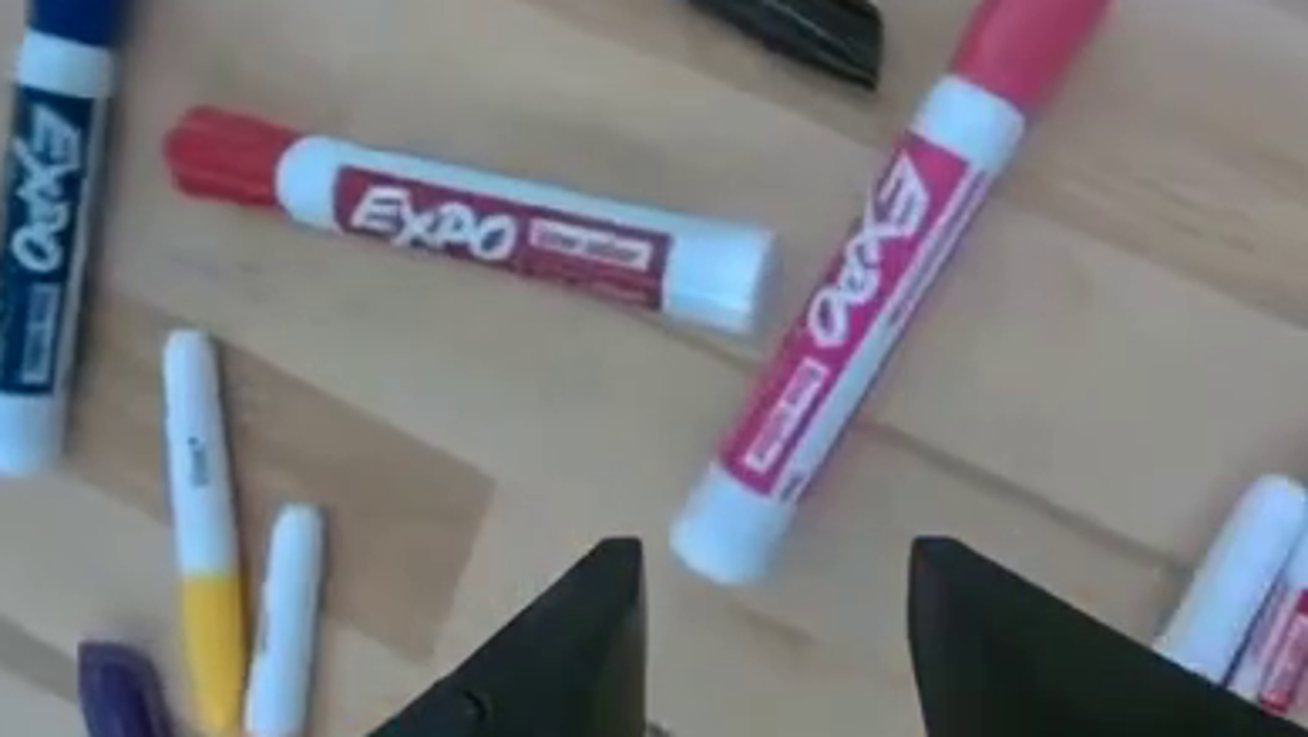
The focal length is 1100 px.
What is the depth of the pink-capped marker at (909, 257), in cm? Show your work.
Physical span ≈ 1.6 cm
Edge pixels: (856, 226), (940, 275)
Apparent span = √((940 − 856)² + (275 − 226)²) = 97 px
Depth = focal length × physical span ÷ apparent span = 1100 × 1.6 ÷ 97 = 18.1 cm
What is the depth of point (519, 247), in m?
0.191
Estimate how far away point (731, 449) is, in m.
0.188
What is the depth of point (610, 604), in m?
0.089
